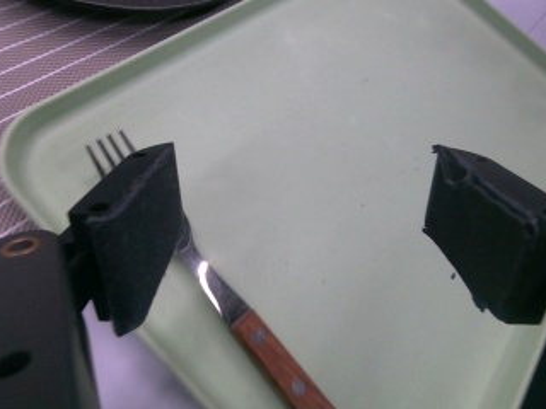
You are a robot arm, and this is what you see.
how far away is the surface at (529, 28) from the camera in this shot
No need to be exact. In camera coordinates, the surface at (529, 28) has a depth of 35 cm.
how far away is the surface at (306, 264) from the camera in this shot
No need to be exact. In camera coordinates, the surface at (306, 264) has a depth of 19 cm.
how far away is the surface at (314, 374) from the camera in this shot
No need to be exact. In camera coordinates, the surface at (314, 374) has a depth of 17 cm.
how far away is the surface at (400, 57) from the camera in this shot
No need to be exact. In camera coordinates, the surface at (400, 57) has a depth of 28 cm.
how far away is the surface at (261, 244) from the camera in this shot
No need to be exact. In camera coordinates, the surface at (261, 244) has a depth of 19 cm.
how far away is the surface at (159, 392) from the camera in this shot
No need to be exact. In camera coordinates, the surface at (159, 392) has a depth of 15 cm.
